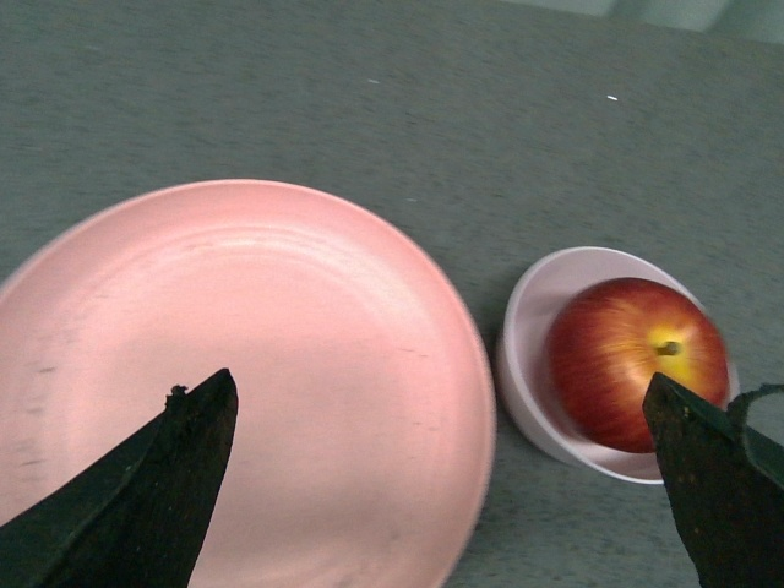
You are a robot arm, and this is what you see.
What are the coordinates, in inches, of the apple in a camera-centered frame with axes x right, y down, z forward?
(4.0, 0.5, 8.2)
